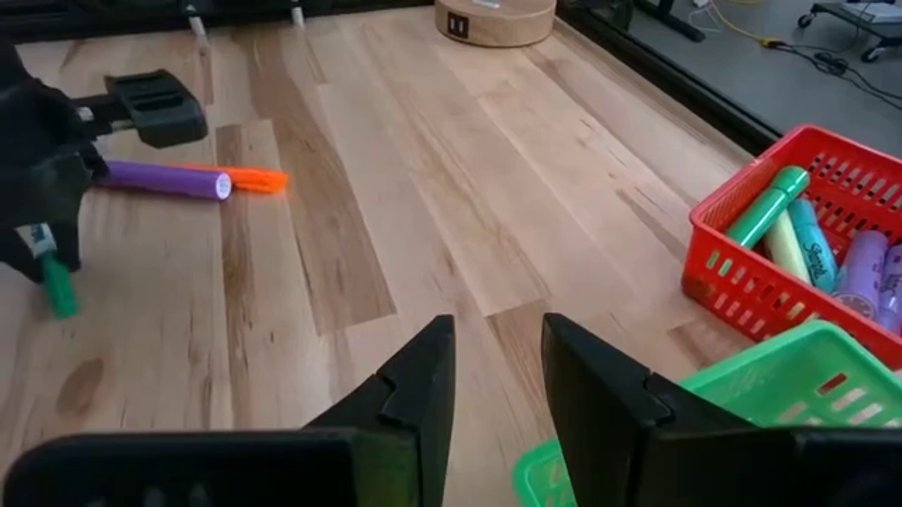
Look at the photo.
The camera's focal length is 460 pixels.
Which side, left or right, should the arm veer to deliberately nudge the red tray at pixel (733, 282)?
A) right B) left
A)
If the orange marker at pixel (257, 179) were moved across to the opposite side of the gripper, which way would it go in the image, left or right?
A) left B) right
B)
